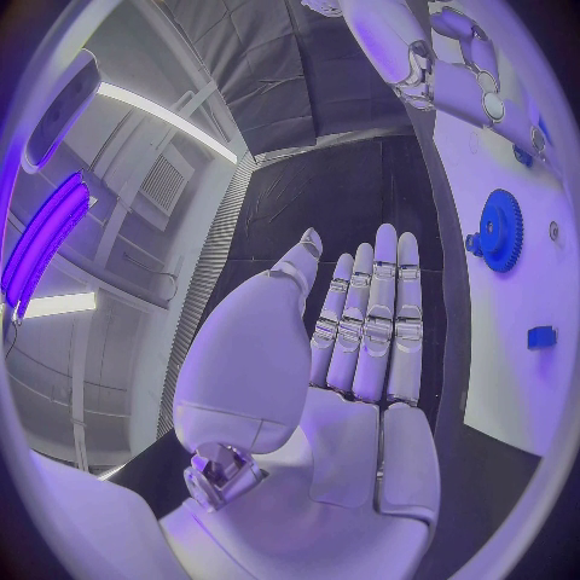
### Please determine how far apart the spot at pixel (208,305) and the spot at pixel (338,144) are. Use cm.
around 131.1 cm

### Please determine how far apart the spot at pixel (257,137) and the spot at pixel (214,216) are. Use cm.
around 85.8 cm

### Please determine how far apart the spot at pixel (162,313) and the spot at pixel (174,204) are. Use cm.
around 98.7 cm

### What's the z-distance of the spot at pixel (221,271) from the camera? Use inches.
around 45.9 in

